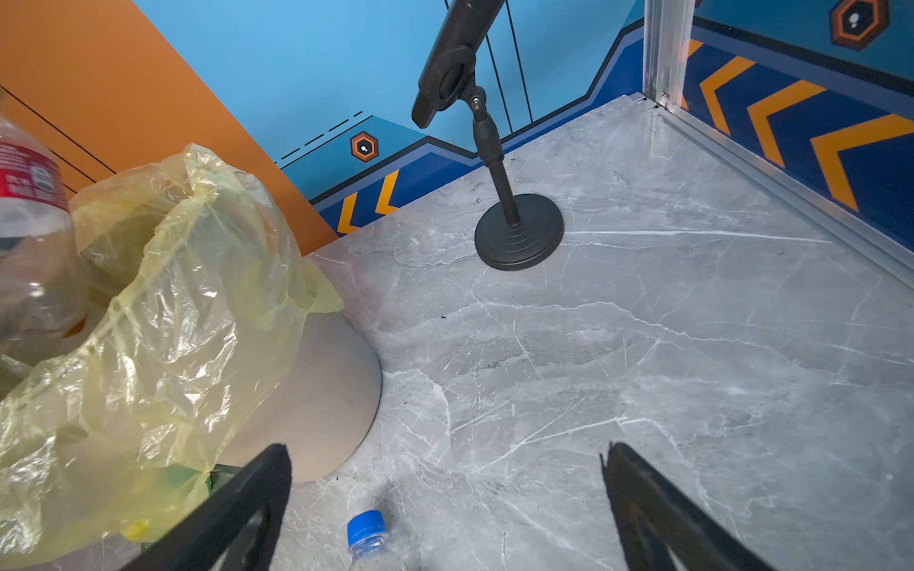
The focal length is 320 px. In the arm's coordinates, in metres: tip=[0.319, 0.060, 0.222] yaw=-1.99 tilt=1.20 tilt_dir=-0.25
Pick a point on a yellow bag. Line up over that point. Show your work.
Yellow bag: pixel (122, 417)
Where the gripper would land: (556, 522)
Offset right in the image ~ -0.173 m
Offset up in the image ~ 0.032 m
Image right, in the arm's axes = (cos(yaw), sin(yaw)) = (cos(-1.99), sin(-1.99)) = (-0.407, -0.913)
Image up, in the arm's axes = (-sin(yaw), cos(yaw)) = (0.913, -0.407)
Move = offset right * image right + offset up * image up = -0.173 * (-0.407, -0.913) + 0.032 * (0.913, -0.407) = (0.100, 0.145) m
Target = tip + move = (0.319, 0.060) + (0.100, 0.145) = (0.419, 0.205) m
Length of the move = sqrt(0.100**2 + 0.145**2) = 0.176 m
Lined up to begin with (within 0.02 m)? 0.176 >= 0.02, so no
